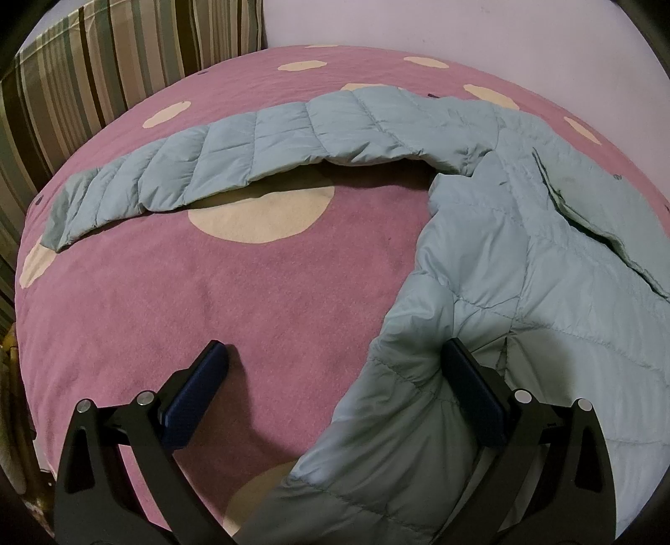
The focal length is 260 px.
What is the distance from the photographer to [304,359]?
102 millimetres

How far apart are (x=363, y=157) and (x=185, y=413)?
0.159 metres

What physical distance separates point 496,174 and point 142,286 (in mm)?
240

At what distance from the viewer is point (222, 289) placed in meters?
0.121

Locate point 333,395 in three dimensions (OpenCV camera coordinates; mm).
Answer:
(0, 47, 94)

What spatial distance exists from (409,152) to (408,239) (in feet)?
0.196

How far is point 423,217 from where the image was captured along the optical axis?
145 mm

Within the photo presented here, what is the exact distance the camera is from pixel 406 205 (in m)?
0.150

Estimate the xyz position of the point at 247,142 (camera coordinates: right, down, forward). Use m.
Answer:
(-0.071, -0.108, 0.185)

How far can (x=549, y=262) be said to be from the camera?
104 millimetres

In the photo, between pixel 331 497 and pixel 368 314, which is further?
pixel 368 314

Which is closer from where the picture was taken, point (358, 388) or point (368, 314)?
point (358, 388)

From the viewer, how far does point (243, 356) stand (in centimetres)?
10.3

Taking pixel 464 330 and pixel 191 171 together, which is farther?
pixel 191 171

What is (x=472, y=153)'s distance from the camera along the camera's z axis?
15.6 cm

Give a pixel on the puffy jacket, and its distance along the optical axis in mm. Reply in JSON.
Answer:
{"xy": [481, 268], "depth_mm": 110}

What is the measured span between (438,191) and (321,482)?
15.4cm

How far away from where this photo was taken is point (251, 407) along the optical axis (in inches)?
3.59
